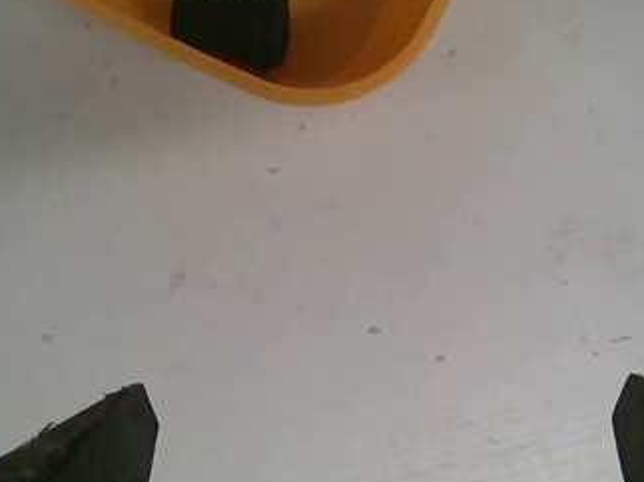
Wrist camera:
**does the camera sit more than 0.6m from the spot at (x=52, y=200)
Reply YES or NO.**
NO

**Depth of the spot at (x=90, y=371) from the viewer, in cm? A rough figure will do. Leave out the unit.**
33

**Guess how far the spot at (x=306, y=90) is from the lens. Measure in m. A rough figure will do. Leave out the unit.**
0.27

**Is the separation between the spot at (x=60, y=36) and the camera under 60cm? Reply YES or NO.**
YES

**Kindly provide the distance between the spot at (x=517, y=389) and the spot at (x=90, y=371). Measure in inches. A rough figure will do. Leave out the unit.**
7

